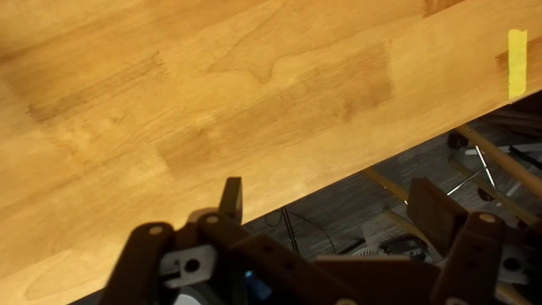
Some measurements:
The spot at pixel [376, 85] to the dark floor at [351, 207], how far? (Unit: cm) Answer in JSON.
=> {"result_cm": 121.4}
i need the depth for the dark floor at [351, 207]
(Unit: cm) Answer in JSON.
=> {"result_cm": 148.9}
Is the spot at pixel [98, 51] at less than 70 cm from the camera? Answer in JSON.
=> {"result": true}
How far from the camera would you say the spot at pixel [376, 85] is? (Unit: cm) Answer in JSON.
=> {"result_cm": 35.1}
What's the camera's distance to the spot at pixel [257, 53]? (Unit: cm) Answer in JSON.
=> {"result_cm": 31.1}
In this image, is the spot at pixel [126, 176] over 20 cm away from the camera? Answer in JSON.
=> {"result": true}
